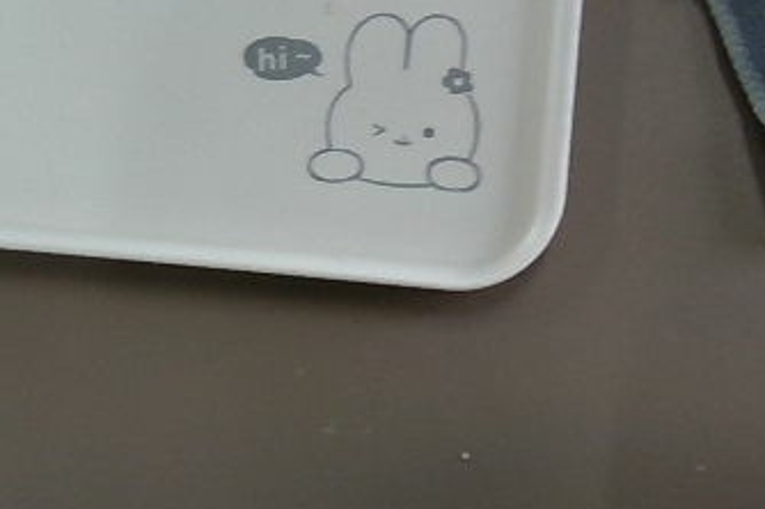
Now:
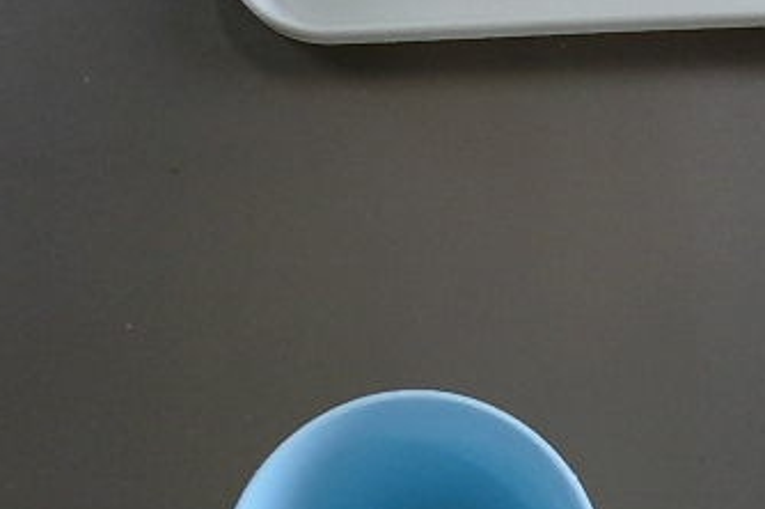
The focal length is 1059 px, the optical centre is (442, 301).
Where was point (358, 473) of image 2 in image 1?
out of view
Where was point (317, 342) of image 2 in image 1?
out of view
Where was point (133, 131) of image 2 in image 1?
out of view
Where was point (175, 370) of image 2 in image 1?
out of view
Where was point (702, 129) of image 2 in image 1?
[84, 347]
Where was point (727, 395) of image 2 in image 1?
out of view
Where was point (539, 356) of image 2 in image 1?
out of view
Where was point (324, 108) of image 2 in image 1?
out of view
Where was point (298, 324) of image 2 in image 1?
out of view
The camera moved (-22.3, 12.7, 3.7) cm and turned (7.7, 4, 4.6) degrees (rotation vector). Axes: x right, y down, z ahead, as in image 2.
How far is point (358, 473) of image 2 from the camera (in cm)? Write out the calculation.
Match in image 1: out of view, so can't triangulate
Depth ~ 24.2 cm
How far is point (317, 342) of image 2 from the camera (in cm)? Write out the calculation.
Match in image 1: out of view, so can't triangulate
Depth ~ 30.5 cm
